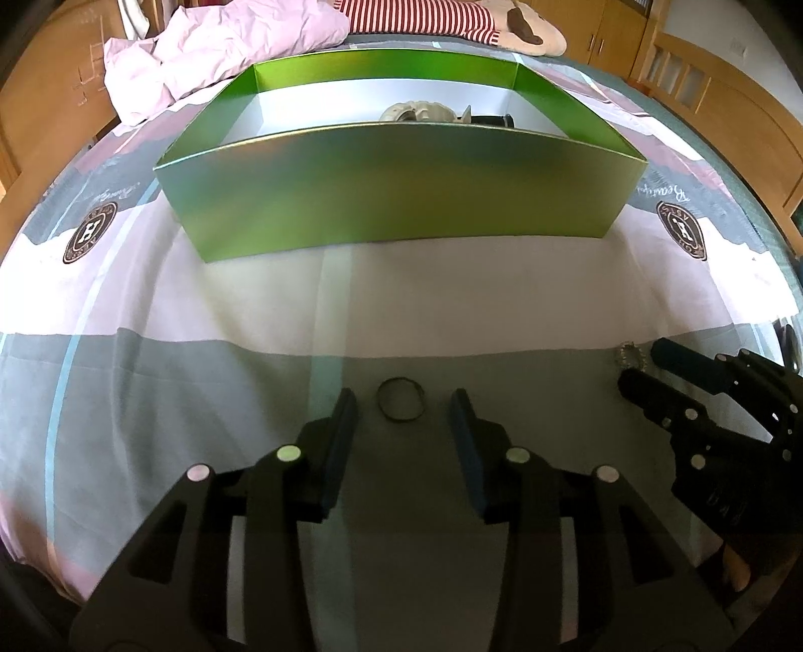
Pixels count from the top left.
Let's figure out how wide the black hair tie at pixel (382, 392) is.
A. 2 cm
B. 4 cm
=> A.
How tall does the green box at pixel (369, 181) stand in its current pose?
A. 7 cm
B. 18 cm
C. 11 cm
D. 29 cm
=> A.
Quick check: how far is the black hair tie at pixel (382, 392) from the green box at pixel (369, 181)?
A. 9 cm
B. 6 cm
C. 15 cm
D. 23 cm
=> A.
